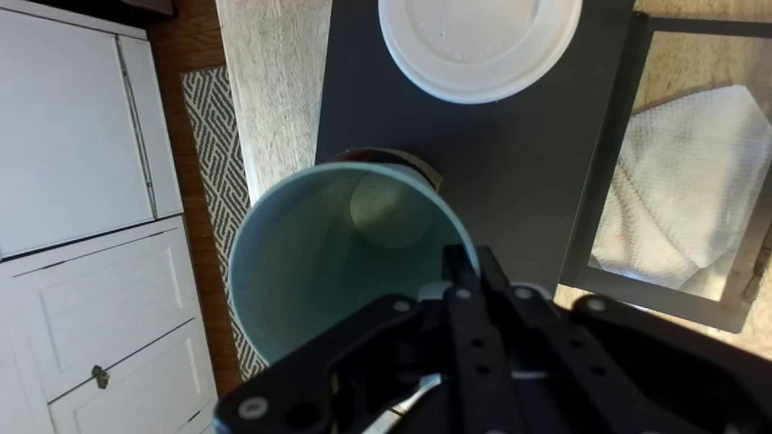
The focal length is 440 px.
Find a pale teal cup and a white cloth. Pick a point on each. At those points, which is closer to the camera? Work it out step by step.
Pale teal cup: at (344, 234), depth ≈ 25.1 cm
White cloth: at (692, 164), depth ≈ 44.3 cm
Depths: 25.1 < 44.3
Closer: pale teal cup
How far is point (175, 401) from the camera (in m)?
1.65
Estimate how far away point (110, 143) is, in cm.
137.7
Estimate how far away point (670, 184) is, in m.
0.45
